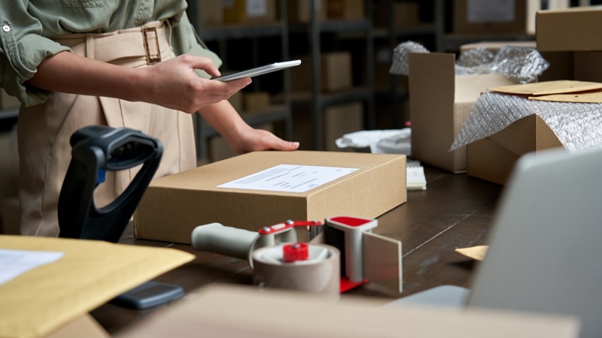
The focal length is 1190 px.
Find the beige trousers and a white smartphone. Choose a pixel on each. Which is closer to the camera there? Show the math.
Beige trousers: at (95, 110), depth ≈ 215.1 cm
White smartphone: at (259, 70), depth ≈ 182.6 cm
Comparison: 182.6 < 215.1
Answer: white smartphone
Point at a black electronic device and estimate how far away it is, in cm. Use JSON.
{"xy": [118, 211], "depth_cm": 155.5}
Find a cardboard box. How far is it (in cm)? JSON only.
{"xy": [265, 205], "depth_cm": 171.2}
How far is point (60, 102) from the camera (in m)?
2.137
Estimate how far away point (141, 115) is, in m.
2.215
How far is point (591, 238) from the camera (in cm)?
125.2
